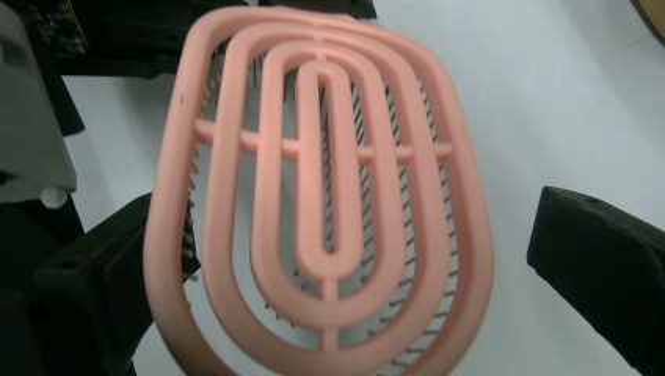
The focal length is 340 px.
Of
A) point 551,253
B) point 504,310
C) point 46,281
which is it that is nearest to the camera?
point 46,281

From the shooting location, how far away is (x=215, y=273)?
0.068m

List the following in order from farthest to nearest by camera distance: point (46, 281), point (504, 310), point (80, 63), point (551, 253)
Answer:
point (504, 310) → point (80, 63) → point (551, 253) → point (46, 281)

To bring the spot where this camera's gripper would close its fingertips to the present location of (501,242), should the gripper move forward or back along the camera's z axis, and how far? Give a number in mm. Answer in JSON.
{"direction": "forward", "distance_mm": 42}

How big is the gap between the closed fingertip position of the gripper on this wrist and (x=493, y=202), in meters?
0.079

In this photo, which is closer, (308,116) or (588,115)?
(308,116)

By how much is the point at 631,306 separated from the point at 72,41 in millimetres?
164

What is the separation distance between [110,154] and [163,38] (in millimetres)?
71

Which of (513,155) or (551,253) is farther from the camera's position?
(513,155)

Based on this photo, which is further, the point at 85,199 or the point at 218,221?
the point at 85,199

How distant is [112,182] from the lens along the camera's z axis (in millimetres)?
159

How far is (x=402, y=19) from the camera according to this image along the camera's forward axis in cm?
17.0

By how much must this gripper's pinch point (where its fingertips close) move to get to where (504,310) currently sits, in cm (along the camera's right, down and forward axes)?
(6.7, 4.8, 3.8)

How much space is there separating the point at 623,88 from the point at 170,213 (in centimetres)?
20.5

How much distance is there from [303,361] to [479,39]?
167 mm

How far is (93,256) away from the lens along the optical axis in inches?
2.27

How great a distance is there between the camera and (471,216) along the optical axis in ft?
0.279

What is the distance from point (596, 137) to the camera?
161 millimetres

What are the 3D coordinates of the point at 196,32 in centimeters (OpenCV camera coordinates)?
(-3.6, -4.1, 8.9)

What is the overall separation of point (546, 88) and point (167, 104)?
184mm

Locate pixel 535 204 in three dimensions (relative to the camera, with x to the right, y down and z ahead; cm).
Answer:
(9.4, 0.8, 15.6)

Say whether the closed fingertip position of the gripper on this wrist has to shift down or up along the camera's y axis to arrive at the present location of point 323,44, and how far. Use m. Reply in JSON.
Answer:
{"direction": "up", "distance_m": 0.047}

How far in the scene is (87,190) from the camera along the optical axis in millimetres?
159

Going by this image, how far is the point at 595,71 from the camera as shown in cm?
16.5

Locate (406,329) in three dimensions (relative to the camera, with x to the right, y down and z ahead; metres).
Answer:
(0.016, 0.031, 0.073)

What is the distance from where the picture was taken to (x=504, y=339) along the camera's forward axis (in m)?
0.148

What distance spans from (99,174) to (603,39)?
0.253 meters
